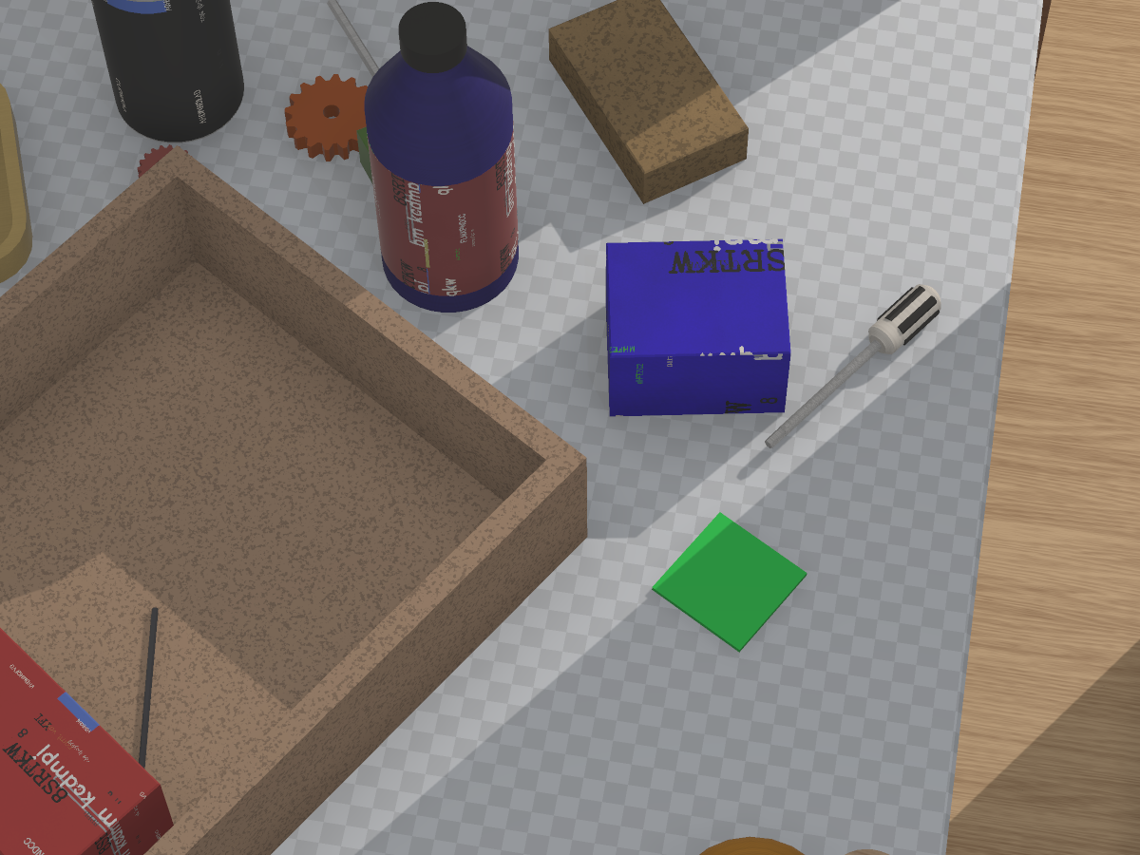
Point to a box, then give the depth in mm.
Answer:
[696, 328], 1346 mm

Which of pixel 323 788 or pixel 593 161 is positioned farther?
pixel 593 161

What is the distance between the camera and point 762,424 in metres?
1.38

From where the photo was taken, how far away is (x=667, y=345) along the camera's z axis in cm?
134.1

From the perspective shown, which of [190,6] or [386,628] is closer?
[386,628]

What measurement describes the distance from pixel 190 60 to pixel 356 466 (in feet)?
0.72

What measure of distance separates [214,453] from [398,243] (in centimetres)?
13.3

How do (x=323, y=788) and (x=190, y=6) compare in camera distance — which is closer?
(x=323, y=788)

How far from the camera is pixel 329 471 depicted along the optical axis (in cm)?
136.8

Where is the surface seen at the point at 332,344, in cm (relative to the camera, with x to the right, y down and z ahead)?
(-11.3, -4.0, 137.5)

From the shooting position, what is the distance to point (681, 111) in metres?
1.44

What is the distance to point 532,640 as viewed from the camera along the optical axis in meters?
1.33

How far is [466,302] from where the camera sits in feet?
4.63

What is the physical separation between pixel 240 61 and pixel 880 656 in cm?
46.4

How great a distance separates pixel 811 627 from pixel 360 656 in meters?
0.22

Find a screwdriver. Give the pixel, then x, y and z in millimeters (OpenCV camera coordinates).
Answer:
[882, 340], at (150, -42, 1389)

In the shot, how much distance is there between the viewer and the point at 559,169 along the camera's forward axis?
145.9cm

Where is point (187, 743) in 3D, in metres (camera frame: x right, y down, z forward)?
(-0.172, 0.142, 1.298)

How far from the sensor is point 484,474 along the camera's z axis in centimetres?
135.4
